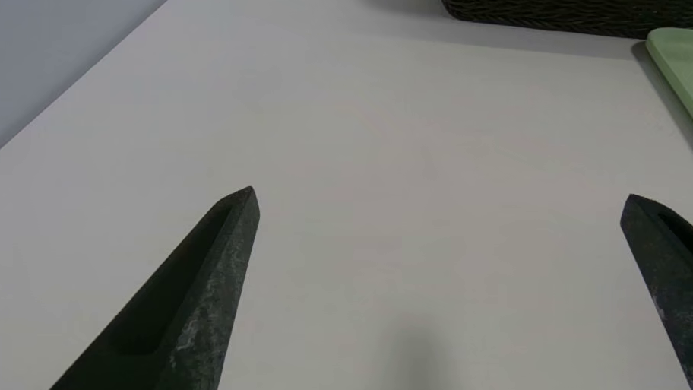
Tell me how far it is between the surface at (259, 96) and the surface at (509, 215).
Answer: About 18.8 cm, straight-line.
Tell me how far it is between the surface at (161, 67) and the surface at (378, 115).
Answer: About 16.6 cm, straight-line.
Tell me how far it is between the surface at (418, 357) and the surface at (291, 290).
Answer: About 6.4 cm, straight-line.
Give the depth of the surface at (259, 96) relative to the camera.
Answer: That's 34.5 cm.
